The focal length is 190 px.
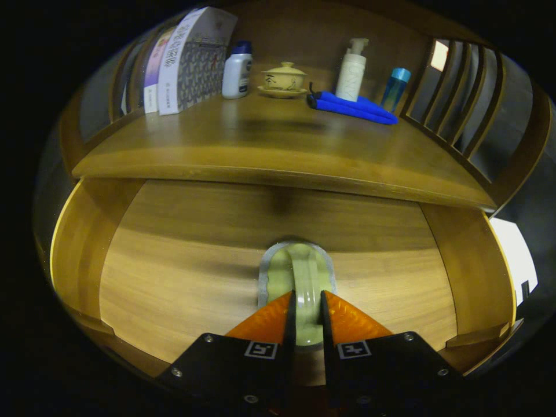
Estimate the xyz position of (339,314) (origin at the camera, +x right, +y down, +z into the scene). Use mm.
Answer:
(35, 76, 97)

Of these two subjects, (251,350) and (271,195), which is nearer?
(251,350)

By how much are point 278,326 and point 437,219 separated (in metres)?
0.285

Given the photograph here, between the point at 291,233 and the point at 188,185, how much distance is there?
7.05 inches

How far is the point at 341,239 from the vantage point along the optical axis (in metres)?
0.218

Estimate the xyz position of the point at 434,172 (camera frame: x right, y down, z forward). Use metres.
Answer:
(0.164, -0.048, 0.148)

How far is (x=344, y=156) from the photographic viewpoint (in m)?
0.139

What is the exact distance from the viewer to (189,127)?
16.7cm

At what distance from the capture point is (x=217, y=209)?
0.787 ft

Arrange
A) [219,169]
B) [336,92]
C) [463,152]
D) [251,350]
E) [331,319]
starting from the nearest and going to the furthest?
[251,350], [331,319], [219,169], [463,152], [336,92]

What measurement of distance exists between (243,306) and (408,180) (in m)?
0.196

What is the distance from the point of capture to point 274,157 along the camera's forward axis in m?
0.128

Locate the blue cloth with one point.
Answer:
(352, 108)

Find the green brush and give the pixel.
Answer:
(303,272)

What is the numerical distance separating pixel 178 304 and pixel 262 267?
102 mm

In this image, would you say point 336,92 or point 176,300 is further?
point 336,92

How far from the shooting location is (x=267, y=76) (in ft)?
0.767

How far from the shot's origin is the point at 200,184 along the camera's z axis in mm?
272

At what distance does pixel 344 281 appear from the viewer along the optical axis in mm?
178

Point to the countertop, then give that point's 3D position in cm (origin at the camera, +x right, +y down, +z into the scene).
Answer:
(280, 156), at (0.1, -4.2, 12.9)
